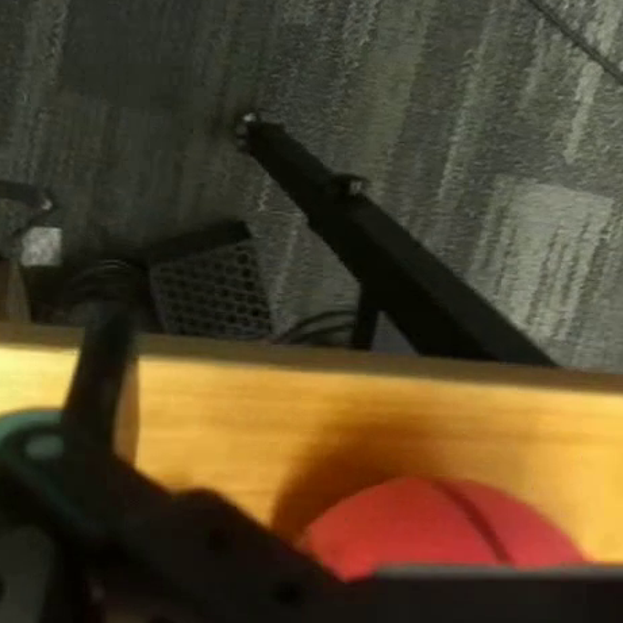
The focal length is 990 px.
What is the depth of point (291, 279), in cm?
132.1
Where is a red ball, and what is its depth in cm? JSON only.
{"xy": [422, 519], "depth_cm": 32.7}
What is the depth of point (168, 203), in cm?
126.4
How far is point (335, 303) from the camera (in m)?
1.343
